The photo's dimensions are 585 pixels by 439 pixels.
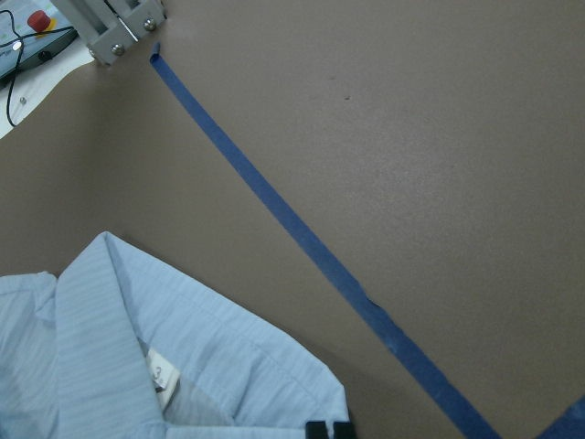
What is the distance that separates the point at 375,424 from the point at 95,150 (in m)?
0.267

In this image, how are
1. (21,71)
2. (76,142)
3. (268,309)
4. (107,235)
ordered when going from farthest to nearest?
(21,71) → (76,142) → (107,235) → (268,309)

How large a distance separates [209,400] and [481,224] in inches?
5.87

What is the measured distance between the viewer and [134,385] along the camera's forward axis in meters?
0.207

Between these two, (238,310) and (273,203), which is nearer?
(238,310)

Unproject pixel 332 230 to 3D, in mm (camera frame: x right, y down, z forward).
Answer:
(20, 7, 218)

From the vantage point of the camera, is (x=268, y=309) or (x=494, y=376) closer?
(x=494, y=376)

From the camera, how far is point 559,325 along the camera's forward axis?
0.161 meters

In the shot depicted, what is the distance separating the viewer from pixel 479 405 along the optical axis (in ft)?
0.520

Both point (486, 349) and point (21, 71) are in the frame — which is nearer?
point (486, 349)

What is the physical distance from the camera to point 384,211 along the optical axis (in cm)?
21.3

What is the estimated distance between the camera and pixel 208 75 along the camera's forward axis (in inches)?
12.19

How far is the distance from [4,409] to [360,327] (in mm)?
206

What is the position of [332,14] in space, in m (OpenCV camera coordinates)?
(0.027, -0.143, 0.296)

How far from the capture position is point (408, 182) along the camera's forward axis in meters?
0.216

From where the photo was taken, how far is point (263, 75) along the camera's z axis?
29.0 centimetres

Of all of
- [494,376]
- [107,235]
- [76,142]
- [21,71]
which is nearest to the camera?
[494,376]

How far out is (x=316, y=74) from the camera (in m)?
0.274

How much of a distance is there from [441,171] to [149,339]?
0.174 m

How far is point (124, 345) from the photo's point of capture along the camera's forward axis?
8.66 inches

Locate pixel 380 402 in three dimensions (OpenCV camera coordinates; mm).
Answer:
(36, 75, 172)

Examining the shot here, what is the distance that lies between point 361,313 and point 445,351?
39 mm

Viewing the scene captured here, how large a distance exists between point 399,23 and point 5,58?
0.600 meters
